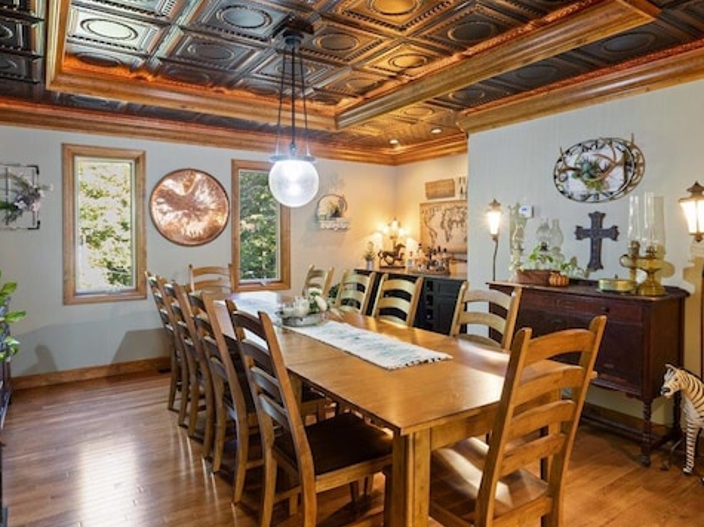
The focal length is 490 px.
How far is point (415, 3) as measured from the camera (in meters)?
2.65

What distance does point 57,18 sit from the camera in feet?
8.89

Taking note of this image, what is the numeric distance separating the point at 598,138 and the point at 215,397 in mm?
3227

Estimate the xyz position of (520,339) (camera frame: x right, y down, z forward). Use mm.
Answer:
(500, 224, 1448)

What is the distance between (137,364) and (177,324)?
214cm

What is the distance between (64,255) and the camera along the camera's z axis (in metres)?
4.70

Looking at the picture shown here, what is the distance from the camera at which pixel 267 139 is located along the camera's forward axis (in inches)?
222

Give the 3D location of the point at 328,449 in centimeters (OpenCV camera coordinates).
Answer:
(-10, 77, 208)

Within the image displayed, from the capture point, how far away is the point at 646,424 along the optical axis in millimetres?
2945

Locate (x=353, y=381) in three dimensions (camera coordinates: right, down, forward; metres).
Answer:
(0.01, 0.46, 1.95)

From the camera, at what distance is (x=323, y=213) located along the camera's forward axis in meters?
6.17

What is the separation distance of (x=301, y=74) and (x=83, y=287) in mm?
2990

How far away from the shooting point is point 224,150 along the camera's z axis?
18.0ft

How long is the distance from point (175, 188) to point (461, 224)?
125 inches

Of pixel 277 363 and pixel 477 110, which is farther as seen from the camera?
pixel 477 110

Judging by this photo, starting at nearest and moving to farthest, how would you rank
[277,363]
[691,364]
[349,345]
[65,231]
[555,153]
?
[277,363] < [349,345] < [691,364] < [555,153] < [65,231]

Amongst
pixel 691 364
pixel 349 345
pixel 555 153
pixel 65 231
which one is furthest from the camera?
pixel 65 231

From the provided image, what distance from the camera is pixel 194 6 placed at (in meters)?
2.72

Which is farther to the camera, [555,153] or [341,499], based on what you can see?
[555,153]

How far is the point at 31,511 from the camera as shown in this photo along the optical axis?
254cm

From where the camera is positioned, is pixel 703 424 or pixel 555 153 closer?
pixel 703 424

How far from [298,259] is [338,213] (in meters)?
0.80

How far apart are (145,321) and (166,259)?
0.66 metres
